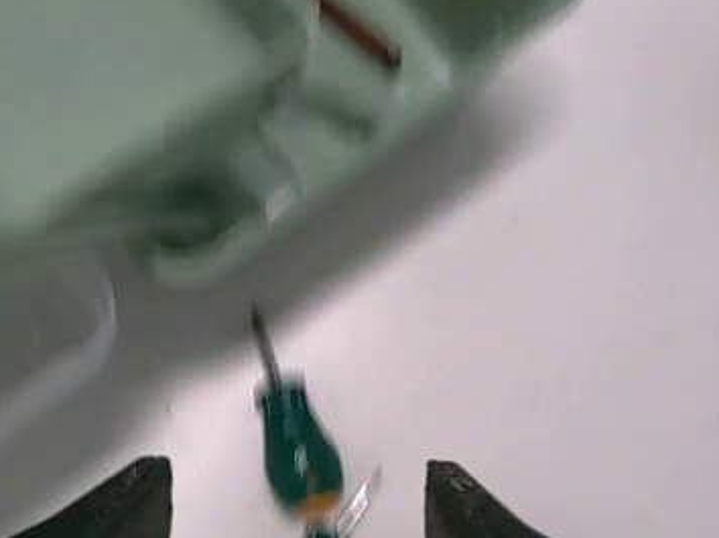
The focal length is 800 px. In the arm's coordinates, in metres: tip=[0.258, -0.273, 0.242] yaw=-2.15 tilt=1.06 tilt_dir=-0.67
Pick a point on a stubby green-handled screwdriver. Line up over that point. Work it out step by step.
Stubby green-handled screwdriver: pixel (305, 469)
Spot straight below the gripper: (237, 502)
Offset right in the image ≈ 0.028 m
Offset up in the image ≈ 0.014 m
Image right, in the arm's axes = (cos(yaw), sin(yaw)) = (cos(-2.15), sin(-2.15)) = (-0.547, -0.837)
Image up, in the arm's axes = (-sin(yaw), cos(yaw)) = (0.837, -0.547)
Move = offset right · image right + offset up · image up = 0.028 · (-0.547, -0.837) + 0.014 · (0.837, -0.547) = (-0.004, -0.031) m
New position = tip + move = (0.258, -0.273) + (-0.004, -0.031) = (0.254, -0.304) m
Length of the move = √((-0.004)² + (-0.031)²) = 0.031 m
Lined up before the move (within 0.02 m)? 0.031 ≥ 0.02, so no
